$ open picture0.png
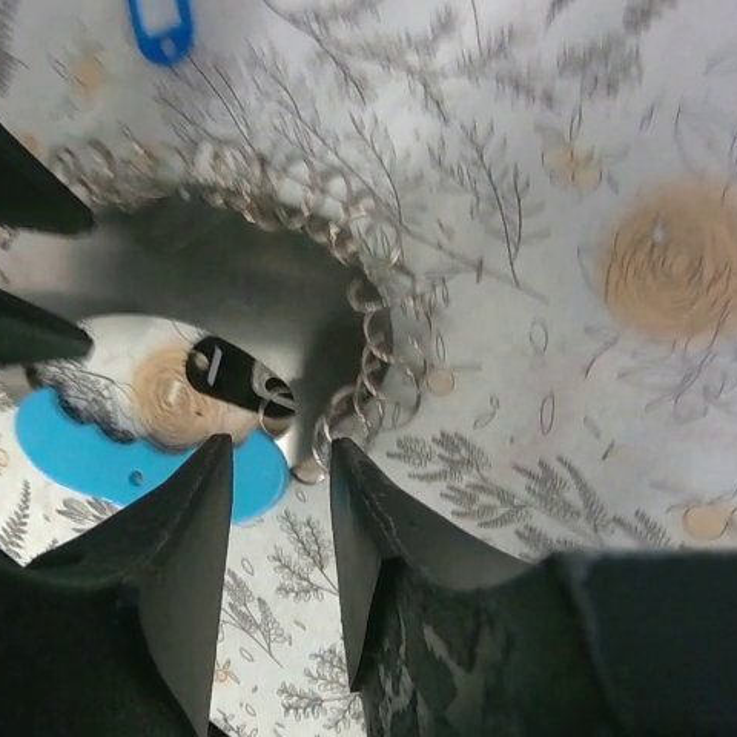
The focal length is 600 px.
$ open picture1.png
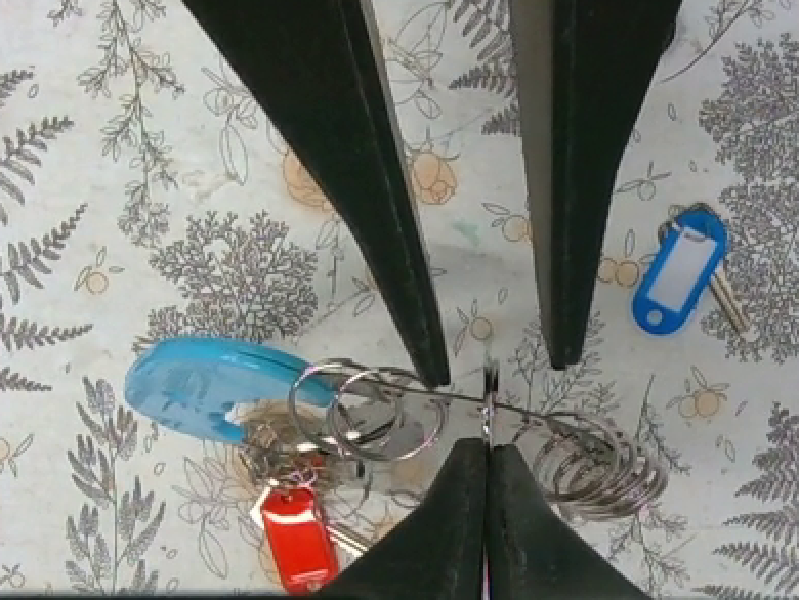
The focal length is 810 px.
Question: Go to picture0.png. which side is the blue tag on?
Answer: Left

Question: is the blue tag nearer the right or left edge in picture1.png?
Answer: Right

